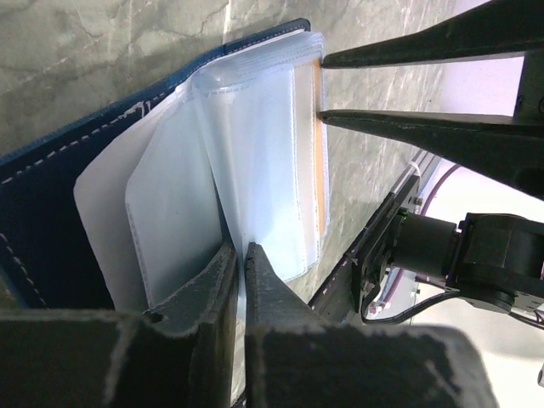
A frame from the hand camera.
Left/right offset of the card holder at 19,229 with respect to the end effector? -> Left 2.0 in.
